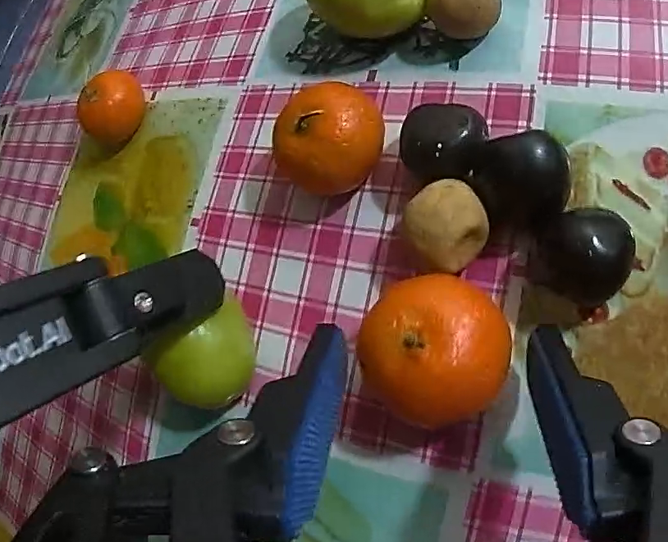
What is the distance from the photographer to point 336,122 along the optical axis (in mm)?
146

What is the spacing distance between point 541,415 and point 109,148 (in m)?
0.238

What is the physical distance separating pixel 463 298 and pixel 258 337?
83 millimetres

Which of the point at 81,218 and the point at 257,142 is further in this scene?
the point at 81,218

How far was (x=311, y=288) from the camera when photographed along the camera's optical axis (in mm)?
170

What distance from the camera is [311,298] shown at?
0.556 ft

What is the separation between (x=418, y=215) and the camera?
0.444 feet

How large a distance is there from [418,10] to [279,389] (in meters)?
0.130

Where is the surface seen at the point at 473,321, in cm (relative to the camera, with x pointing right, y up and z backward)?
(3.2, -1.2, -11.5)

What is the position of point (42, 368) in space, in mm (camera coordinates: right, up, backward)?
(-44, -15, -65)

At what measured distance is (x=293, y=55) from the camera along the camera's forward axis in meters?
0.197

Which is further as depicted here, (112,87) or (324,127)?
(112,87)

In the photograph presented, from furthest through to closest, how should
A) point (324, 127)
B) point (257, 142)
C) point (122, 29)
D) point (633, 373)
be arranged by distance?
point (122, 29) > point (257, 142) > point (324, 127) > point (633, 373)

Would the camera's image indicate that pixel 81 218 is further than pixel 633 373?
Yes

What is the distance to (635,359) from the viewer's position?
120 millimetres

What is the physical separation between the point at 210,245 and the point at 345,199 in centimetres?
6.0

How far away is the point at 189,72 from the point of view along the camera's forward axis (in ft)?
0.743

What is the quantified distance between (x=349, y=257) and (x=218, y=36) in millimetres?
138

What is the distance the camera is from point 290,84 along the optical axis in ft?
0.638

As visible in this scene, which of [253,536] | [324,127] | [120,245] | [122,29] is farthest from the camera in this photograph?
[122,29]

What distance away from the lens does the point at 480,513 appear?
0.131 meters

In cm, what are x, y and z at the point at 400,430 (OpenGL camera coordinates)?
(1.8, -4.9, -14.7)

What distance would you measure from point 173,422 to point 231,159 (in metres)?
0.107
